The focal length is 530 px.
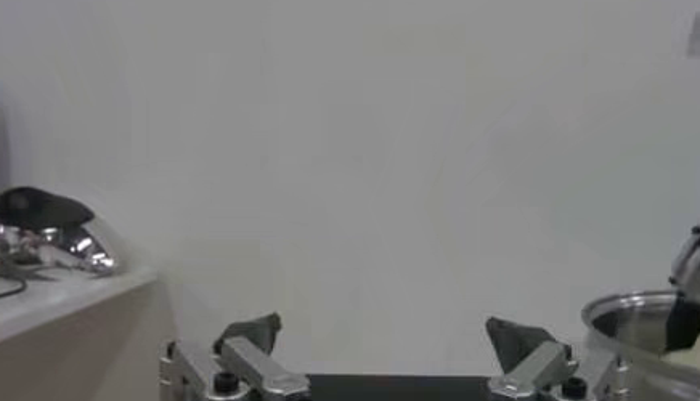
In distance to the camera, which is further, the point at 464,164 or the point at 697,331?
the point at 464,164

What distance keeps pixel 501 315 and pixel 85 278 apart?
1.760 feet

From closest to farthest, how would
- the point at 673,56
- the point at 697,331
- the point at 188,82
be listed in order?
the point at 697,331 < the point at 673,56 < the point at 188,82

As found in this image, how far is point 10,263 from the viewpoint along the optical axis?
2.275ft

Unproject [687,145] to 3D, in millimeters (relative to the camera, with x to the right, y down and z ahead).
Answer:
(430, -70, 653)

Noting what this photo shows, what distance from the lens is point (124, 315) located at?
30.15 inches

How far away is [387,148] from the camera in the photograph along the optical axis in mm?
704

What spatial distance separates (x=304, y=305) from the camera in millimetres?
729

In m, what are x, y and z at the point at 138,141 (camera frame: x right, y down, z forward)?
(-0.299, -0.083, 0.756)

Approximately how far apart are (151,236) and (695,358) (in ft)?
2.166

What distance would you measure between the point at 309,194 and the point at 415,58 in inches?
9.07

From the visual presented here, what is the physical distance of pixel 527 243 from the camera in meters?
0.684

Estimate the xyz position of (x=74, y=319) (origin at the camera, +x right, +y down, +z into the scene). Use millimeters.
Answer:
(-398, 173, 774)

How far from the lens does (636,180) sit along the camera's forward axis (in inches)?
26.09

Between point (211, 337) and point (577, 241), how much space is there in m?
0.515

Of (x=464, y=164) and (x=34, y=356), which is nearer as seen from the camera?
(x=464, y=164)

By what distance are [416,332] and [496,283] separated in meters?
0.126

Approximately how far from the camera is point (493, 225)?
0.689 m

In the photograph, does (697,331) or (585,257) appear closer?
(697,331)

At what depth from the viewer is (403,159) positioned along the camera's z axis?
0.702 meters

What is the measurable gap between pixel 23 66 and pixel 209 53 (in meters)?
0.287

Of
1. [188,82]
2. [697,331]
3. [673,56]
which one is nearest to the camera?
[697,331]

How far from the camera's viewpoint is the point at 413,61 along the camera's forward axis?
2.283ft
